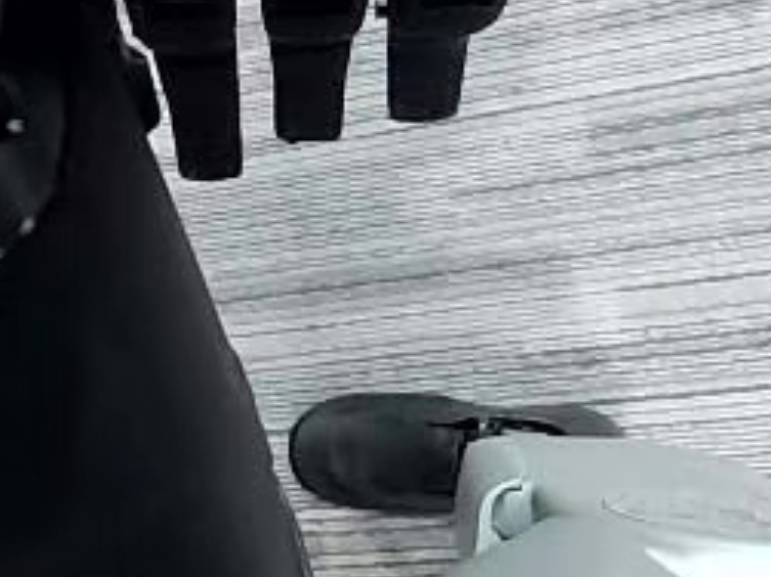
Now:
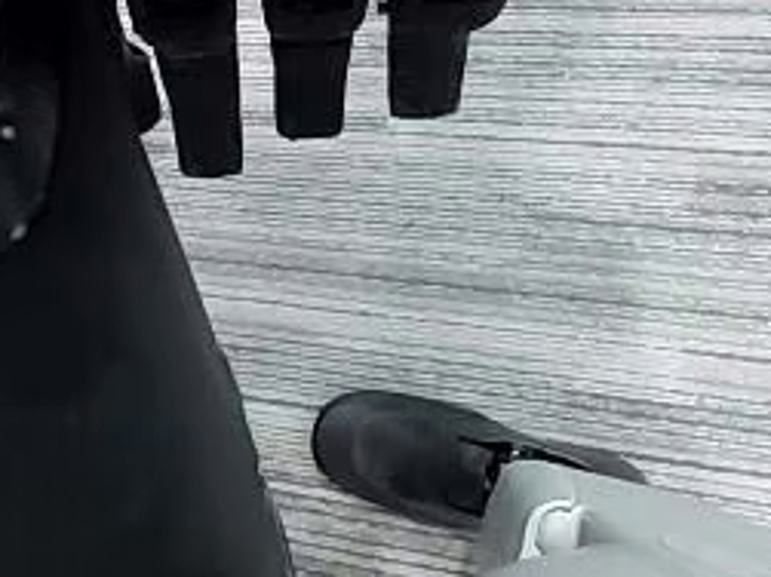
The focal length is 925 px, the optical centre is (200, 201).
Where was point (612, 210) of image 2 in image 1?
[518, 173]
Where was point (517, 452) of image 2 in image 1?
[484, 426]
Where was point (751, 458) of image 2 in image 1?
[707, 378]
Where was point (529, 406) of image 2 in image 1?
[488, 379]
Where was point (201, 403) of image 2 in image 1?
on the gripper
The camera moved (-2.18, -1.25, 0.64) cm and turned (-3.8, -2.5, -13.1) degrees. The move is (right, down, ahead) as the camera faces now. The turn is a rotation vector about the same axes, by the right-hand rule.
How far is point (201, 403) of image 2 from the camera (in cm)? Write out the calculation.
Match in image 1: it moves with the camera, so can't triangulate
Estimated depth: about 8.2 cm
